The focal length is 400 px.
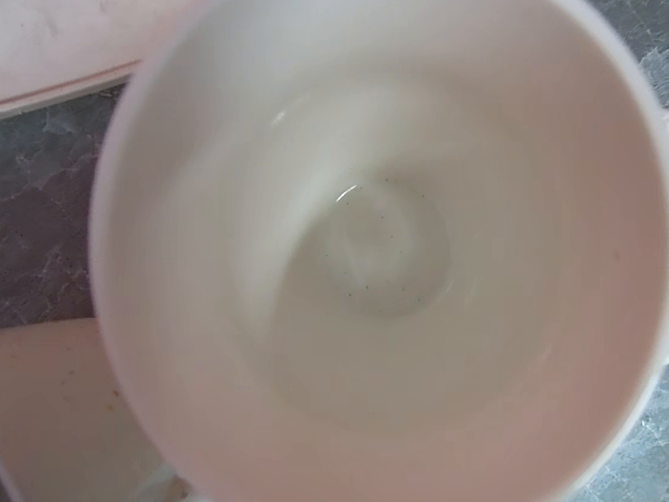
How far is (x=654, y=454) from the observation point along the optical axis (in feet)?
0.537

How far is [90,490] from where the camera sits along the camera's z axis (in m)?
0.104

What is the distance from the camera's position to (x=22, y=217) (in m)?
0.202

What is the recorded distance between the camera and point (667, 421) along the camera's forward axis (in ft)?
0.535

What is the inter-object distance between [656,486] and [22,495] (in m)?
0.223

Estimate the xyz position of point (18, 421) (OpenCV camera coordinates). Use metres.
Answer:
(-0.070, 0.036, 0.101)

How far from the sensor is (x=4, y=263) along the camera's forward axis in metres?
0.203

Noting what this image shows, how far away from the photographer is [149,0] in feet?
0.632

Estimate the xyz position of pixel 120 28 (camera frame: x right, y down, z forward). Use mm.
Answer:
(-93, -93, 194)

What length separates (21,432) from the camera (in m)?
0.099

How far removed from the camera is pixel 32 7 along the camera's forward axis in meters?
0.200

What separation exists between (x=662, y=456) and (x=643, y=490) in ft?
0.054

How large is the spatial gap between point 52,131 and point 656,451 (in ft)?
0.990

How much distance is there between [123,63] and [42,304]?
0.352 feet

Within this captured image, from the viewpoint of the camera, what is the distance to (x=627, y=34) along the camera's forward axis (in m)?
0.167

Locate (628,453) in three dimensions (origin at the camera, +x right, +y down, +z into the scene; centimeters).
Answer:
(13.1, 8.4, 16.5)
